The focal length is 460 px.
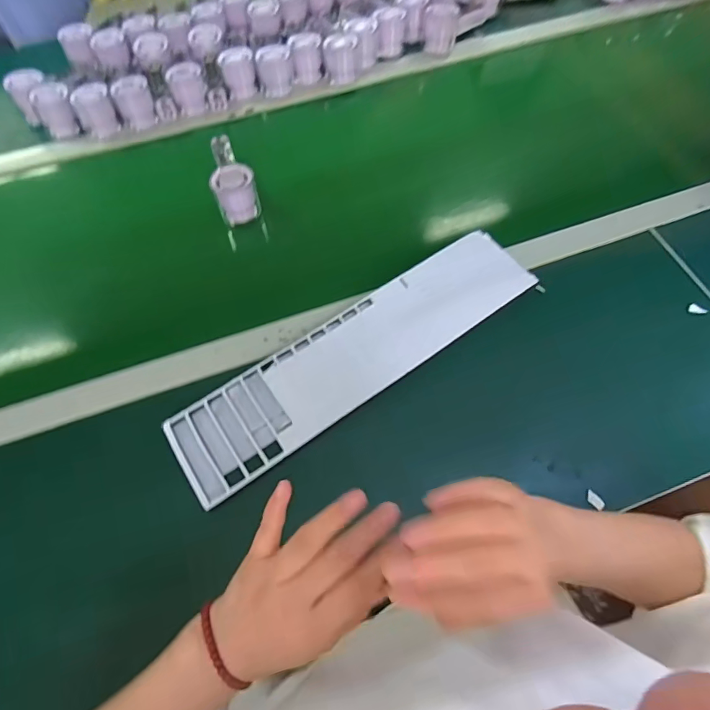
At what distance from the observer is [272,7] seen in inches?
32.21

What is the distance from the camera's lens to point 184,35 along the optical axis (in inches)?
31.08

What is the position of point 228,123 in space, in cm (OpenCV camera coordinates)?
(-21.1, -38.3, 76.6)

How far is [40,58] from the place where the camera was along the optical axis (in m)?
0.912

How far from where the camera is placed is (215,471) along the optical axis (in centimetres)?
47.9

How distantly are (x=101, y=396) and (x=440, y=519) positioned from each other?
0.433 meters

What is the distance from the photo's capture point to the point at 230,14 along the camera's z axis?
2.700 feet

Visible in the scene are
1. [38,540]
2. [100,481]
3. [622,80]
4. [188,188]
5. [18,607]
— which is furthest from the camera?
[622,80]

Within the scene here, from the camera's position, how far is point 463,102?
989 millimetres

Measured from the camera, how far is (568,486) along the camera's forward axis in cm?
48.1

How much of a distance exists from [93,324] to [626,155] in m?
1.302

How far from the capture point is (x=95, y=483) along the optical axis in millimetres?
565

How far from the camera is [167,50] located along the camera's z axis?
2.537 ft

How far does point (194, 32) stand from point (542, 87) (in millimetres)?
829

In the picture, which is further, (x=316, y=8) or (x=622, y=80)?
(x=622, y=80)

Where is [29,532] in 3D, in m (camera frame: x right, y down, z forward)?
(-0.345, 0.189, 0.478)

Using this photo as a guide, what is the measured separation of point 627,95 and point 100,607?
4.568 ft

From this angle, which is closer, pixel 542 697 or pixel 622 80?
pixel 542 697

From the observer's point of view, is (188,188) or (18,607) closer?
(18,607)

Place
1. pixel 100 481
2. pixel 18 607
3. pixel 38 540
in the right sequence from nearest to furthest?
pixel 18 607 → pixel 38 540 → pixel 100 481

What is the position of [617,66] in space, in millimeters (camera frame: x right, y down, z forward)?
(578, -637, 1041)

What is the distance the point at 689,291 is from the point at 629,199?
2.406 ft

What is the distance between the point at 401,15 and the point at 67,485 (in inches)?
34.79
